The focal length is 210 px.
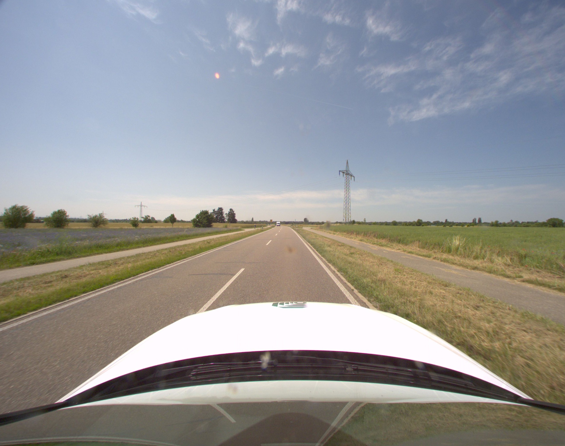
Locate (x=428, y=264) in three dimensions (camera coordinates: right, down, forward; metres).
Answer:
(5.94, 1.77, 8.84)

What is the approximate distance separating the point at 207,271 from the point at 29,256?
32.6 feet

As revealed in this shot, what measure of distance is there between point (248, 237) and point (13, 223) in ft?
208

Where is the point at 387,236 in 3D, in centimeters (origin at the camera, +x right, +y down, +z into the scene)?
(929, 135, 1946)

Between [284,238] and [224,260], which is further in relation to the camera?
[284,238]

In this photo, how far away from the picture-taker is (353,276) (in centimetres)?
571

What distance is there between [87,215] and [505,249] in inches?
3079

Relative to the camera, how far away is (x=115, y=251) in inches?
531

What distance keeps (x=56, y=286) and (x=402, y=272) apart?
9.23 m

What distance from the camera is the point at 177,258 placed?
9.35 meters

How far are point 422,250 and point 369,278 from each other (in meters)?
10.1

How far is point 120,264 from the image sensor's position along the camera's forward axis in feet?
27.6

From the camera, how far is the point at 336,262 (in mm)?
7711

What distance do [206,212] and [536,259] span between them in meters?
76.6

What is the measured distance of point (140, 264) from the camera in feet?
25.4

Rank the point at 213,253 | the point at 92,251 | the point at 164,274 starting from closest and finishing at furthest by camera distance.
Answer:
the point at 164,274 < the point at 213,253 < the point at 92,251

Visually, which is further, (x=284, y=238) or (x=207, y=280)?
(x=284, y=238)

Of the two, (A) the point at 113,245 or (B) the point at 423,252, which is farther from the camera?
(A) the point at 113,245

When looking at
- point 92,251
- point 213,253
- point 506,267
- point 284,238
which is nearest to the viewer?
point 506,267

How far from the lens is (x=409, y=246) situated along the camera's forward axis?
14.9 meters

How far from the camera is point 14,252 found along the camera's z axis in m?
10.1

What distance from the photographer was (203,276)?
6.16 meters

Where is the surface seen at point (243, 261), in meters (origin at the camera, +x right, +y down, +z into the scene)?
(-1.72, 1.57, 8.39)
